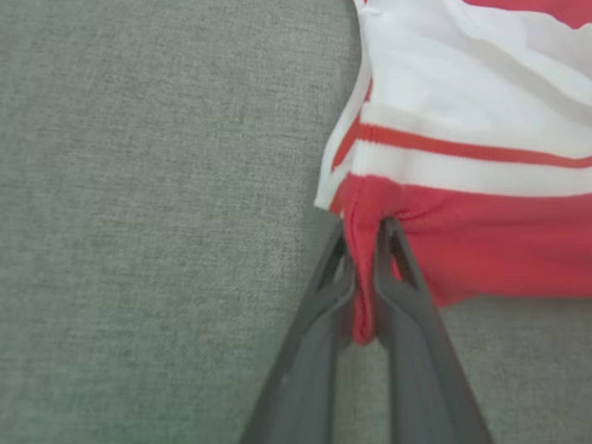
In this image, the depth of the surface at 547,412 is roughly 11 cm.
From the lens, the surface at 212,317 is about 11 cm away.
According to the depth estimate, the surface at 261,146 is 14 cm from the camera.
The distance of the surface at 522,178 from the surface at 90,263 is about 13 cm.
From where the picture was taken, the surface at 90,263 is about 12 cm away.
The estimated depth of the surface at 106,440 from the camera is 10 cm.
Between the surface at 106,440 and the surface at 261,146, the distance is 9 cm.
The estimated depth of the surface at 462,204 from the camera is 11 cm.
